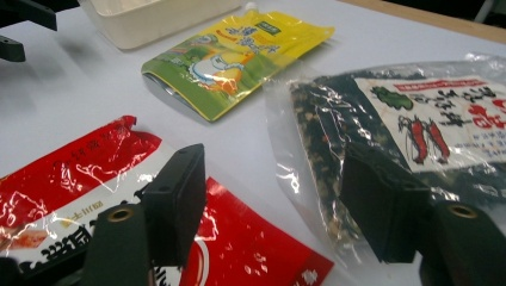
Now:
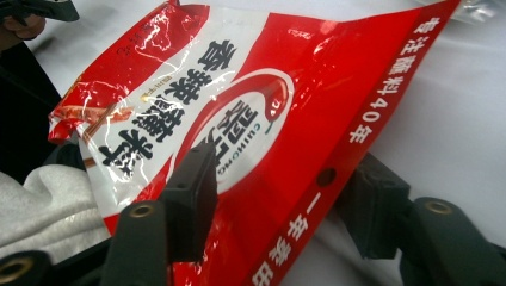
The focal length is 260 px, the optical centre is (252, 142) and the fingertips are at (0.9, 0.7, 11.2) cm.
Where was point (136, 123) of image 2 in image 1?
[46, 254]
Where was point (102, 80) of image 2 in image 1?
[24, 192]
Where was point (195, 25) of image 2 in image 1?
[143, 151]
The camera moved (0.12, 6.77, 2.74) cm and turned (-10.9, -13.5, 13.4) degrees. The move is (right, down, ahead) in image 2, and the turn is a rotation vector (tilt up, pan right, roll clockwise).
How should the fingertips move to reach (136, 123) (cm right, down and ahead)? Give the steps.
Match in image 1: (46, 254)
Lens distortion: small
Without the rotation = (46, 254) rotated by (10.9, 13.5, -13.4) degrees = (160, 219)
Parallax in y = 219 - 123 = 96 px
Pixels from centre = 219 - 142 = 77 px
Depth = (focal length * move down - pixels from centre * move ahead) / parallax = (260 * 6.77 - 77 * 2.74) / 96 = (1760.2 - 210.98) / 96 = 1549.22 / 96 = 16.1 cm
Right of the camera = (x - centre x) * depth / focal length = (136 - 252) * 16.1 / 260 = -7.2 cm
Down from the camera = (y - centre y) * depth / focal length = (123 - 142) * 16.1 / 260 = -1.2 cm
Offset = (right, down, depth) - fingertips = (-7.2, -1.2, 16.1) - (0.9, 0.7, 11.2) = (-8.1, -1.9, 4.9) cm
Would closing now pinch that exact spot? no
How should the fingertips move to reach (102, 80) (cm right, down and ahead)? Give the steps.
Match in image 1: (24, 192)
Lens distortion: small
Without the rotation = (24, 192) rotated by (10.9, 13.5, -13.4) degrees = (128, 175)
Parallax in y = 175 - 80 = 95 px
Pixels from centre = 175 - 142 = 33 px
Depth = (focal length * move down - pixels from centre * move ahead) / parallax = (260 * 6.77 - 33 * 2.74) / 95 = (1760.2 - 90.42) / 95 = 1669.78 / 95 = 17.6 cm
Right of the camera: about -10.3 cm
Down from the camera: about -4.3 cm
Offset = (right, down, depth) - fingertips = (-10.3, -4.3, 17.6) - (0.9, 0.7, 11.2) = (-11.2, -5.0, 6.4) cm
Would closing now pinch that exact spot? no
